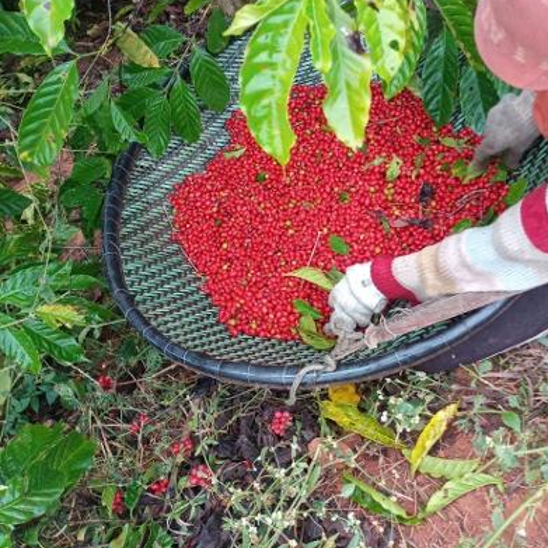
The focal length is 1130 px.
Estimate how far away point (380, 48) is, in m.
0.942
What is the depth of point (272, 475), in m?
1.399
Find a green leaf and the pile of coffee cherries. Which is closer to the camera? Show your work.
Green leaf: at (274, 76), depth ≈ 89.5 cm
Pile of coffee cherries: at (323, 205), depth ≈ 155.2 cm
Depths: 89.5 < 155.2
Answer: green leaf
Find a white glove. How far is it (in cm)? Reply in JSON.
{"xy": [508, 131], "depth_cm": 142.7}
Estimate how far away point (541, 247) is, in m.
1.203
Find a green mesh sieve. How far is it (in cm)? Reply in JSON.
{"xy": [180, 286], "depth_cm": 157.6}
